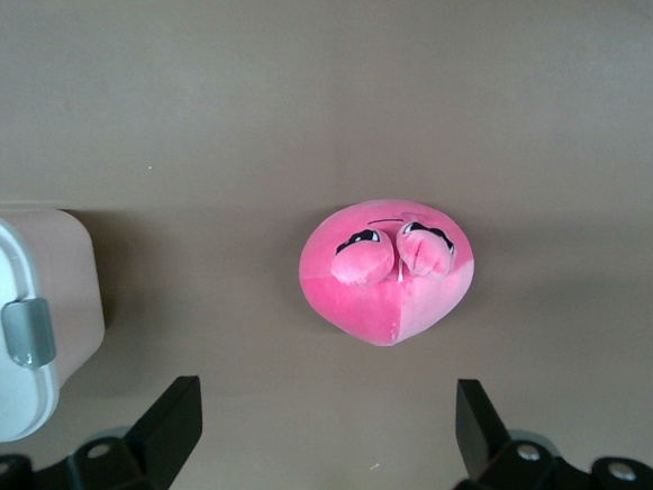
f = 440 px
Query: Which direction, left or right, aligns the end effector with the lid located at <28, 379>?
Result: left
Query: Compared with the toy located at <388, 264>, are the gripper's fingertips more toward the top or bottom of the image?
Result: bottom
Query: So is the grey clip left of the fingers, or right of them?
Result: left
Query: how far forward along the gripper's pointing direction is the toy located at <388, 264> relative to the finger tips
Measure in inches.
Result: 8
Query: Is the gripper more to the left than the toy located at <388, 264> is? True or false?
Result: true
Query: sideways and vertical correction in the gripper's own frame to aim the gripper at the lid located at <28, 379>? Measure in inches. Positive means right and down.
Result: (-12, 4)
